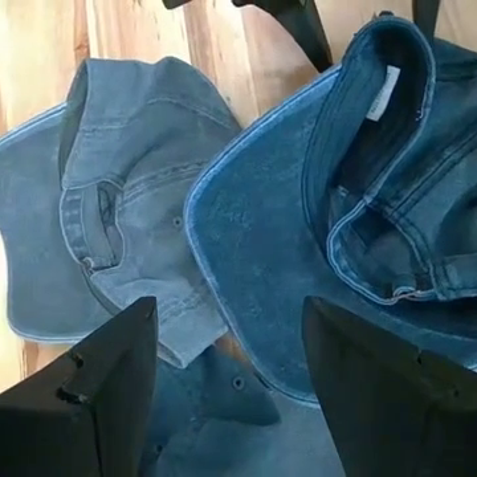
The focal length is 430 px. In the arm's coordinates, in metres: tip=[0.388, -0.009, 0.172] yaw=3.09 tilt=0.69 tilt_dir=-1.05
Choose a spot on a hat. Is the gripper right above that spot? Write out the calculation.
Hat: at (366, 199)
Going straight down, the gripper lands at: (326, 322)
Error right in the picture ≈ 0.028 m
Error up in the picture ≈ 0.066 m
Picture right, in the arm's axes = (cos(yaw), sin(yaw)) = (cos(3.09), sin(3.09)) = (-0.999, 0.052)
Picture up, in the arm's axes = (-sin(yaw), cos(yaw)) = (-0.052, -0.999)
Move = error right × picture right + error up × picture up = 0.028 × (-0.999, 0.052) + 0.066 × (-0.052, -0.999) = (-0.031, -0.064) m
Target = tip + move = (0.388, -0.009) + (-0.031, -0.064) = (0.357, -0.073) m
Distance to move = √((-0.031)² + (-0.064)²) = 0.071 m
Lined up (within 0.02 m)? 0.071 ≥ 0.02, so no
